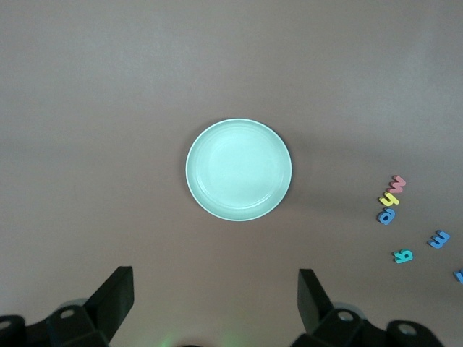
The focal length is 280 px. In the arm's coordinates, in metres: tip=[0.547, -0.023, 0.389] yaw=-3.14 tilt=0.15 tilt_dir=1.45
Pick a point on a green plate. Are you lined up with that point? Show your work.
Green plate: pixel (239, 162)
Where the gripper would land: (232, 161)
Error right in the picture ≈ 0.013 m
Error up in the picture ≈ -0.002 m
Picture right, in the arm's axes = (cos(yaw), sin(yaw)) = (cos(-3.14), sin(-3.14)) = (-1.000, -0.002)
Picture up, in the arm's axes = (-sin(yaw), cos(yaw)) = (0.002, -1.000)
Move = error right × picture right + error up × picture up = 0.013 × (-1.000, -0.002) + (-0.002) × (0.002, -1.000) = (-0.013, 0.002) m
New position = tip + move = (0.547, -0.023) + (-0.013, 0.002) = (0.534, -0.021) m
Length of the move = √((-0.013)² + 0.002²) = 0.013 m
Lined up (within 0.02 m)? 0.013 < 0.02, so yes
